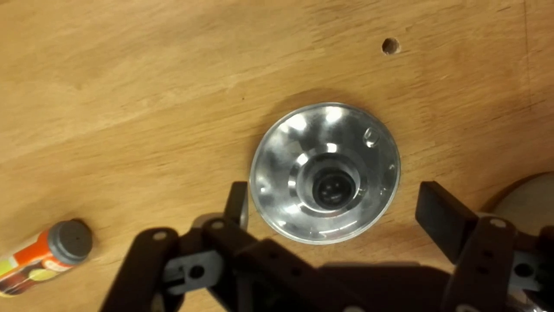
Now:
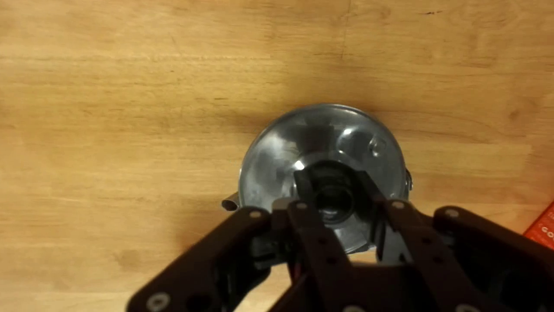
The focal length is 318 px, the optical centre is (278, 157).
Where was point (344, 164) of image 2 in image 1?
moved
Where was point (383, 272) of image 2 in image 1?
on the gripper
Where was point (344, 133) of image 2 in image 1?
moved
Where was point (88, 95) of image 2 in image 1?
hidden
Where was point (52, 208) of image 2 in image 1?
out of view
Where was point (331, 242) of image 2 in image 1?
on the gripper
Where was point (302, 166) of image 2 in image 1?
moved
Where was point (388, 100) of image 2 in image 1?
out of view
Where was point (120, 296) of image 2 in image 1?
out of view
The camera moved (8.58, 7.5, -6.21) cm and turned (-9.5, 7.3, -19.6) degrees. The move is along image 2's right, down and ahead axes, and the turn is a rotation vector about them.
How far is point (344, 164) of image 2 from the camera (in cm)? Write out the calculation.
In image 1: it moved, so can't triangulate
Depth: about 16.4 cm
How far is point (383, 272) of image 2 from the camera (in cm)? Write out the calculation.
In image 1: it moves with the camera, so can't triangulate
Depth: about 9.3 cm
